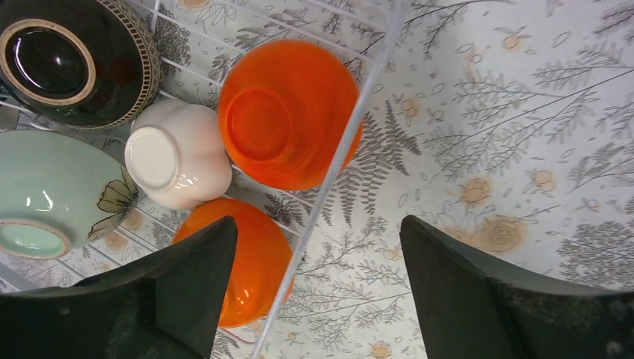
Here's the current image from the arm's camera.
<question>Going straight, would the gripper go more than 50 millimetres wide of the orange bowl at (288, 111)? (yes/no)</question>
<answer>no</answer>
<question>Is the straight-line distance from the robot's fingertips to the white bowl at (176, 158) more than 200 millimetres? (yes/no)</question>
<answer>no</answer>
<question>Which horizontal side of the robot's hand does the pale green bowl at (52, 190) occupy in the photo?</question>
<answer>left</answer>
